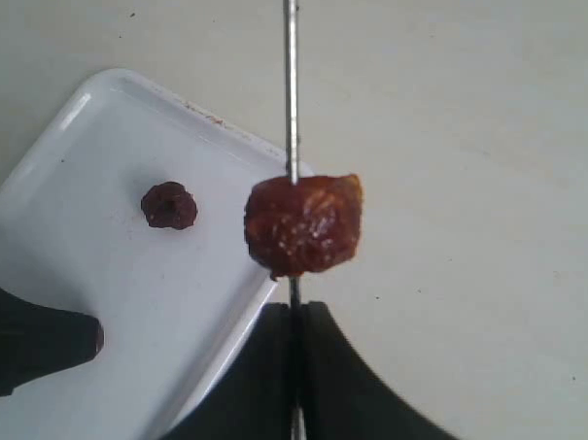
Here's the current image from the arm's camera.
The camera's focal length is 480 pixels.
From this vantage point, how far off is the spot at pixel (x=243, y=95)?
Approx. 29.6cm

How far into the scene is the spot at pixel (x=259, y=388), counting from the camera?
Approx. 8.1cm

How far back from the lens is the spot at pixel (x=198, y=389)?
Approx. 23.9cm

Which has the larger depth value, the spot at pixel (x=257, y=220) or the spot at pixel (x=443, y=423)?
The spot at pixel (x=443, y=423)

